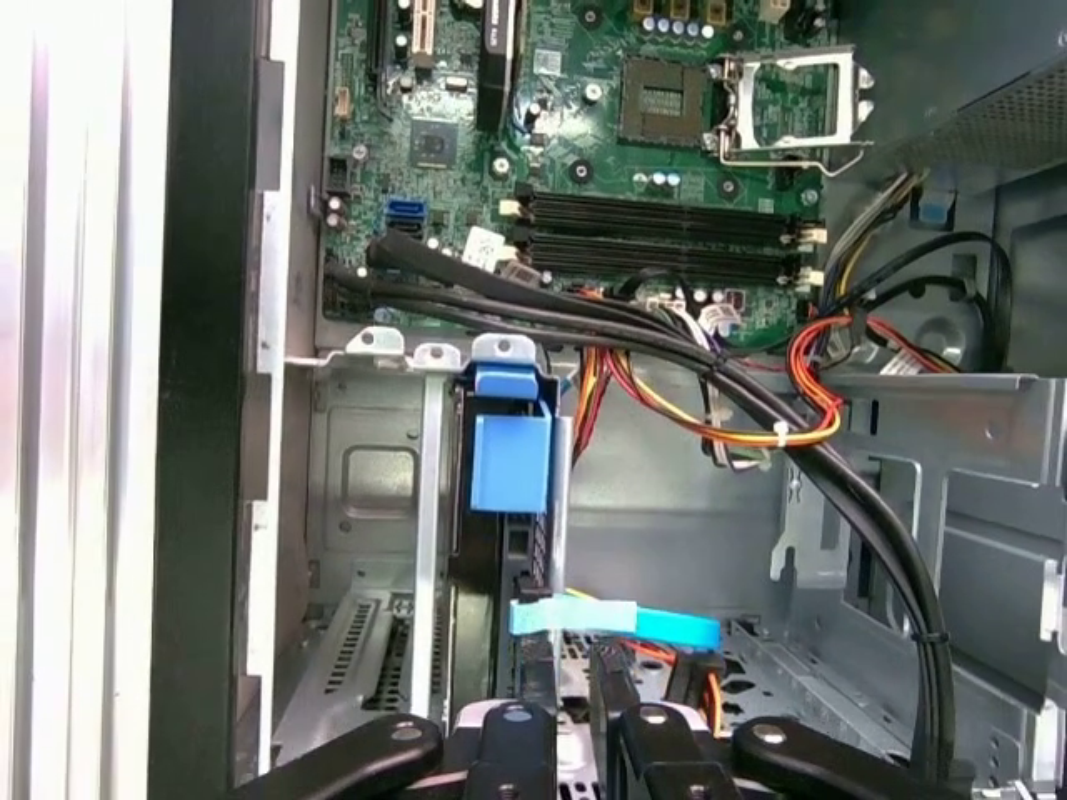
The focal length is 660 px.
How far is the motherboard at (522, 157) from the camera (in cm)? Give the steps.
True size ≈ 24.3 cm
Edges: (326, 145), (819, 176)
Size in the image = √((819 - 326)² + (176 - 145)²) = 494 px
Depth = focal length × true size / size in the image = 660 × 24.3 / 494 = 32.5 cm
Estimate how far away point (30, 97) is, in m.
0.305
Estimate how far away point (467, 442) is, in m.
0.183
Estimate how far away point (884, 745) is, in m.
0.234
